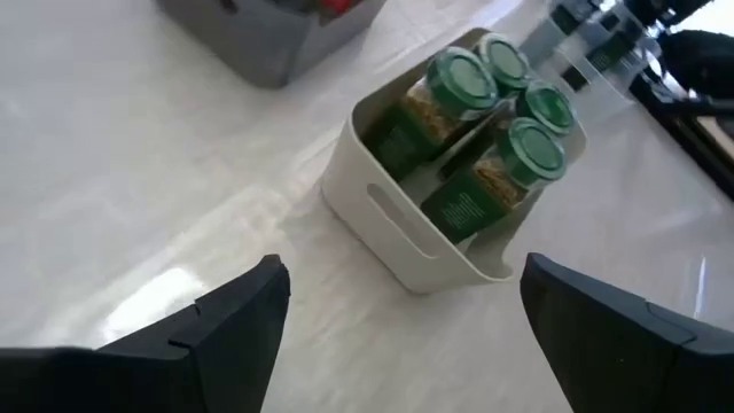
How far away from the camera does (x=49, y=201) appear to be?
0.680ft

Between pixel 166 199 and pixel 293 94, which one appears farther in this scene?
pixel 293 94

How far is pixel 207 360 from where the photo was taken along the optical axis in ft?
0.204

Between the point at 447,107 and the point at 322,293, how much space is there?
0.147 meters

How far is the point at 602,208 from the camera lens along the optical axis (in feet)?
1.485

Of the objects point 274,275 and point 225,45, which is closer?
point 274,275

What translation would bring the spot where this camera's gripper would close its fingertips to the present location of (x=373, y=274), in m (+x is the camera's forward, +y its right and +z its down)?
(0.170, -0.008, 0.028)

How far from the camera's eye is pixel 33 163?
8.31 inches

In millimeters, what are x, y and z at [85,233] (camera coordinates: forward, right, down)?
(209, -162, 12)

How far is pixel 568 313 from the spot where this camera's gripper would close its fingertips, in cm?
4.4

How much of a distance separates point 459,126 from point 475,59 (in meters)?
0.043

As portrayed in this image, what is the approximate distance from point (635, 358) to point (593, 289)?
1.7 cm

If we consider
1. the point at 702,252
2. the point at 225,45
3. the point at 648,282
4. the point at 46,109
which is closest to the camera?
the point at 46,109

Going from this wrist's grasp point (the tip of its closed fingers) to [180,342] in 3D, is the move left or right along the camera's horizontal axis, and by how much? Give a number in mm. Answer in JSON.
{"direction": "left", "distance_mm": 40}

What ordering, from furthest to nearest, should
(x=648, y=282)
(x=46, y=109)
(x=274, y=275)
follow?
(x=648, y=282) → (x=46, y=109) → (x=274, y=275)

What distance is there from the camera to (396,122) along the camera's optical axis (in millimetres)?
250

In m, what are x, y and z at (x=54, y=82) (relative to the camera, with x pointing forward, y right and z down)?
(0.233, -0.200, -0.083)

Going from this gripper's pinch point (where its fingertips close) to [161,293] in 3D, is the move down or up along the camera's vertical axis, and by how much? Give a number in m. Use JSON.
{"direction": "down", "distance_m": 0.028}

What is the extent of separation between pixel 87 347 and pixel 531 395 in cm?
30.8

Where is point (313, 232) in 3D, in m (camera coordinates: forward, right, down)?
(0.272, -0.041, 0.014)

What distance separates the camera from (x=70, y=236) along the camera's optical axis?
0.205 meters

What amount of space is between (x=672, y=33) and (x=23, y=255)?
737 mm

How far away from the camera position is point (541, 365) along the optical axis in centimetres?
31.6

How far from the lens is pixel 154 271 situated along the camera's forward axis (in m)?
0.217

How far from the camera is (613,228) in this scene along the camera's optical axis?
444mm

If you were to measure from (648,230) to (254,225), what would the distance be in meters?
0.496

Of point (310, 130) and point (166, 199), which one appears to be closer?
point (166, 199)
